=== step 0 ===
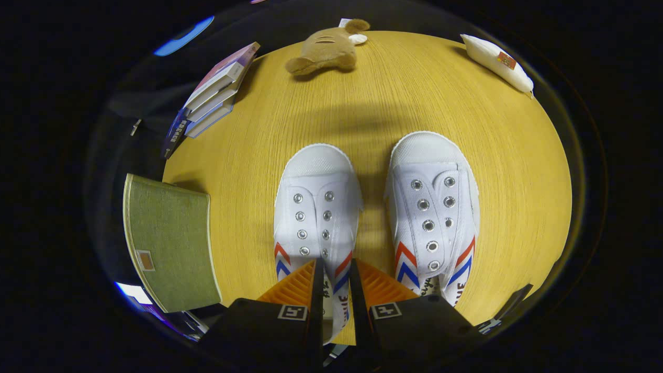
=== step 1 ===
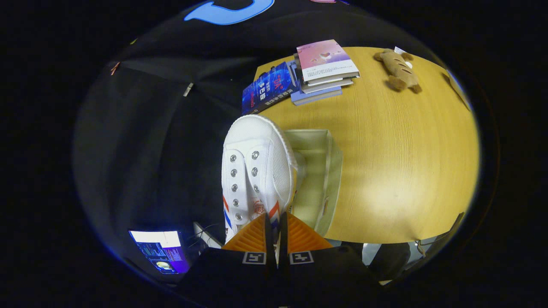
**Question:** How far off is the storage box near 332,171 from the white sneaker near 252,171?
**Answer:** Approximately 14.9 cm

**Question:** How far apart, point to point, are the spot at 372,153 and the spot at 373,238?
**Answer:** Approximately 26.2 cm

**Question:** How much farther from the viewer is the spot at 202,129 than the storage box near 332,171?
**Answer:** Approximately 58.9 cm

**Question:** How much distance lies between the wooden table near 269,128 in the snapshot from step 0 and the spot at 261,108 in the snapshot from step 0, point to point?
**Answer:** Approximately 7.4 cm

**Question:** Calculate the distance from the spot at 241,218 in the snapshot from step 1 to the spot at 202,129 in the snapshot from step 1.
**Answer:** Approximately 87.2 cm

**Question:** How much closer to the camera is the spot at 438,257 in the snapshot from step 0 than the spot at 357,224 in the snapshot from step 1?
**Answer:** 18.7 cm

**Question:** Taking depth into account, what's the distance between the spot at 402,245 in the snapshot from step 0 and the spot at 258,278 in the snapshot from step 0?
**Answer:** Approximately 20.9 cm

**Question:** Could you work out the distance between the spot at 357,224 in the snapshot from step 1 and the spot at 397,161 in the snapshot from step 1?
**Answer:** Approximately 21.4 cm

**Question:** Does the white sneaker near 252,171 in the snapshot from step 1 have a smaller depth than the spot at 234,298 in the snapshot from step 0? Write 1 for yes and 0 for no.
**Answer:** 1

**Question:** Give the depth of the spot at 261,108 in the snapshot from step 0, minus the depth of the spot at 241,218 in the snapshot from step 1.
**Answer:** 14.2 cm

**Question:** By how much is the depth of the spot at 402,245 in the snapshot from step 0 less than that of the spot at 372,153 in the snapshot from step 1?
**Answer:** 18.3 cm

